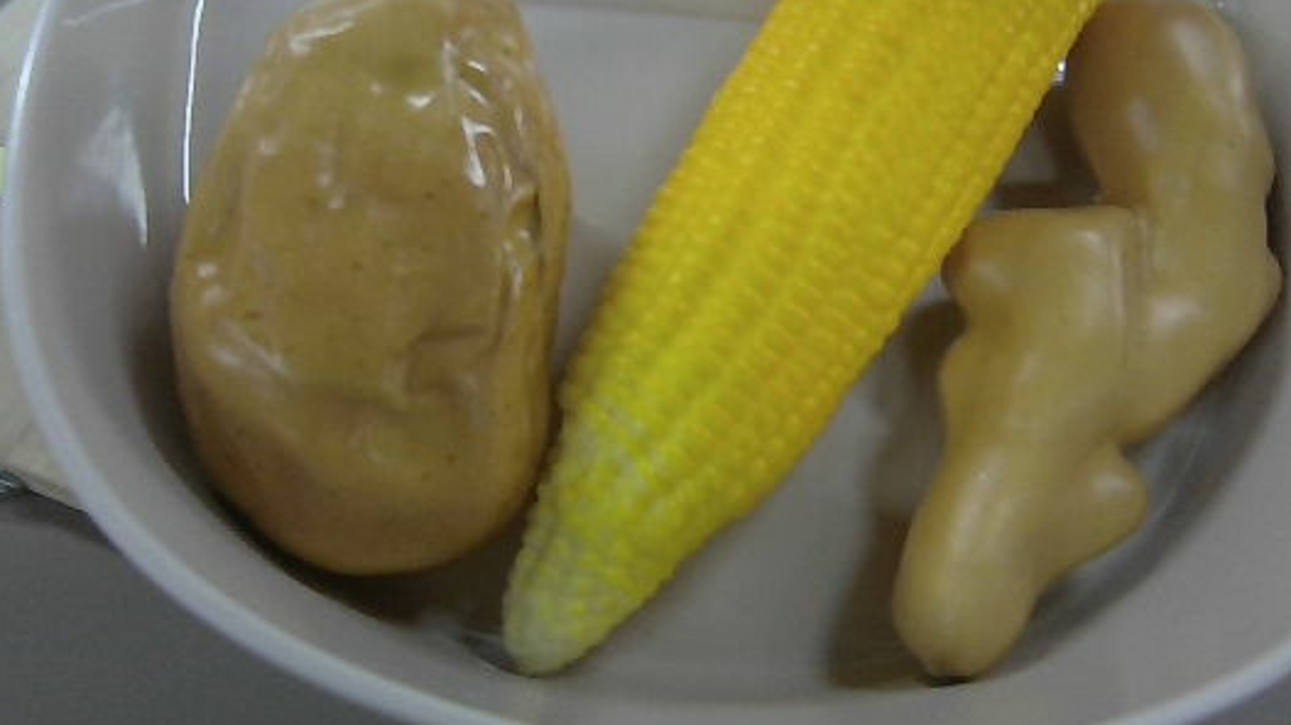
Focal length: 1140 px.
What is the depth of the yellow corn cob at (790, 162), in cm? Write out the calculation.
Actual size: about 4.4 cm
Edge pixels: (708, 109), (939, 257)
Size in pixels = sqrt((939 - 708)^2 + (257 - 109)^2) = 274 px
Depth = focal length * actual size / size in pixels = 1140 * 4.4 / 274 = 18.3 cm
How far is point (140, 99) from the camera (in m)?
0.213
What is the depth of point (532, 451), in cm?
16.6
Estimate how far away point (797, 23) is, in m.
0.186
